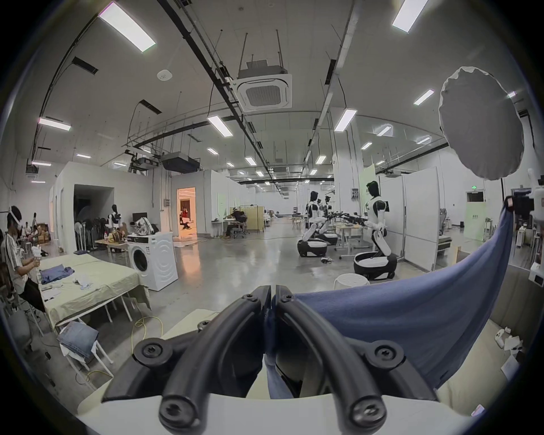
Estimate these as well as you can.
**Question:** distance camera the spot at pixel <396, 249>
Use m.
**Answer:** About 2.915 meters

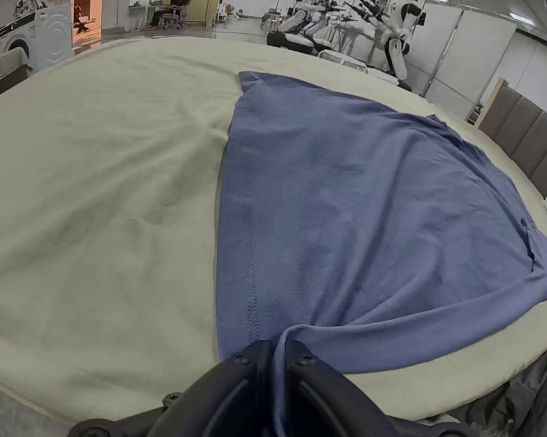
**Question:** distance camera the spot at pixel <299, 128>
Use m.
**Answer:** About 0.263 meters

